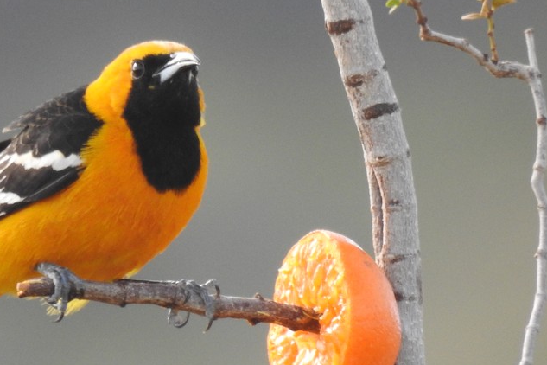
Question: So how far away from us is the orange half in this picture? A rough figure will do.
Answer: I'd say 0.49 meters.

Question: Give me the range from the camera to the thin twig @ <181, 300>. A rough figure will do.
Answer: The thin twig @ <181, 300> sits about 0.51 meters away.

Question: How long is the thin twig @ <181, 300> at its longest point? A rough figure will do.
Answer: I make the thin twig @ <181, 300> about 0.09 meters.

